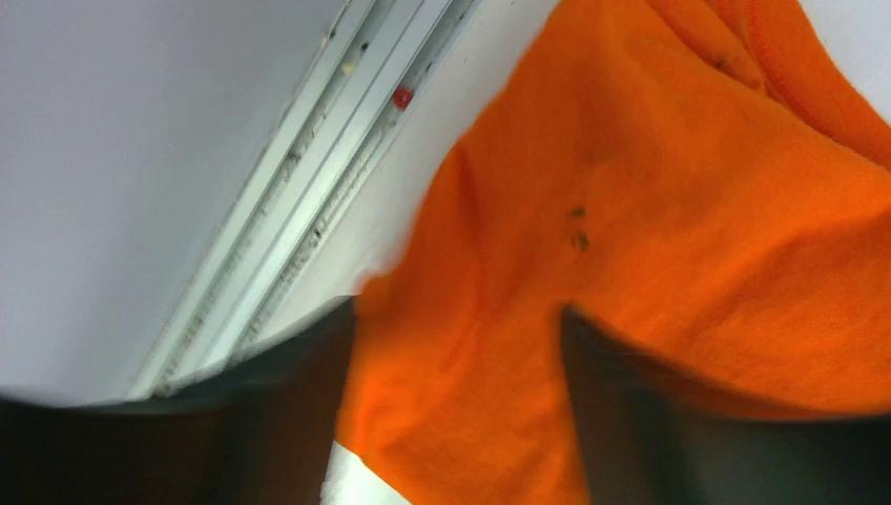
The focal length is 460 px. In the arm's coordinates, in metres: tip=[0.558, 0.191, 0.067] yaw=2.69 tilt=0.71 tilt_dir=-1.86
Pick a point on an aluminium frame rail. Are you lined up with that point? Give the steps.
Aluminium frame rail: at (314, 189)
Going straight down, the gripper lands at: (463, 289)
Offset right in the image ≈ -0.063 m
Offset up in the image ≈ 0.037 m
Image right, in the arm's axes = (cos(yaw), sin(yaw)) = (cos(2.69), sin(2.69)) = (-0.900, 0.436)
Image up, in the arm's axes = (-sin(yaw), cos(yaw)) = (-0.436, -0.900)
Move = offset right · image right + offset up · image up = -0.063 · (-0.900, 0.436) + 0.037 · (-0.436, -0.900) = (0.041, -0.061) m
New position = tip + move = (0.558, 0.191) + (0.041, -0.061) = (0.599, 0.130) m
Distance to move = √(0.041² + (-0.061)²) = 0.073 m
Lined up (within 0.02 m)? 0.073 ≥ 0.02, so no
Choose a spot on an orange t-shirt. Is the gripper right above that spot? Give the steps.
Orange t-shirt: at (650, 189)
Going straight down, the gripper lands at: (463, 289)
Offset right in the image ≈ 0.065 m
Offset up in the image ≈ 0.039 m
Image right, in the arm's axes = (cos(yaw), sin(yaw)) = (cos(2.69), sin(2.69)) = (-0.900, 0.436)
Image up, in the arm's axes = (-sin(yaw), cos(yaw)) = (-0.436, -0.900)
Move = offset right · image right + offset up · image up = 0.065 · (-0.900, 0.436) + 0.039 · (-0.436, -0.900) = (-0.076, -0.007) m
New position = tip + move = (0.558, 0.191) + (-0.076, -0.007) = (0.482, 0.184) m
Distance to move = √((-0.076)² + (-0.007)²) = 0.076 m
Lined up (within 0.02 m)? 0.076 ≥ 0.02, so no
